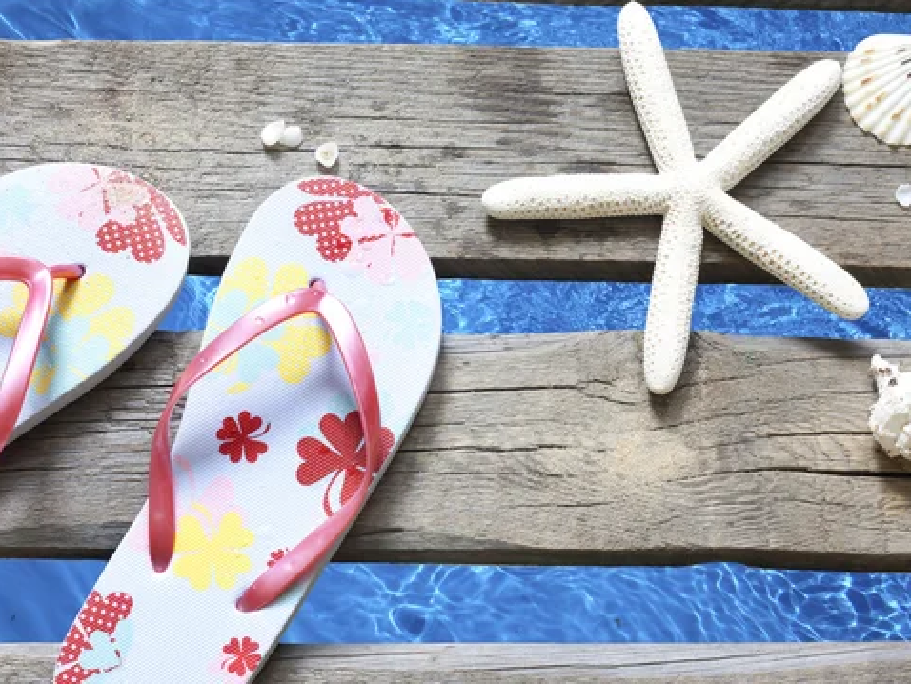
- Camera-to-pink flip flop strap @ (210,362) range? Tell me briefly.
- Looks like 64.6 centimeters.
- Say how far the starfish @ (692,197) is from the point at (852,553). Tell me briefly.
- Roughly 15.3 centimeters.
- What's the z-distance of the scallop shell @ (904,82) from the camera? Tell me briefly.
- The scallop shell @ (904,82) sits about 72.1 centimeters away.
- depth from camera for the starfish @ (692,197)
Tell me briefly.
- Its depth is about 68.9 centimeters.
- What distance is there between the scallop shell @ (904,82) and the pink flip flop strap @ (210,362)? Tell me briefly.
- 31.4 centimeters
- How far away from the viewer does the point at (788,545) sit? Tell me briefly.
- Approximately 67.4 centimeters.
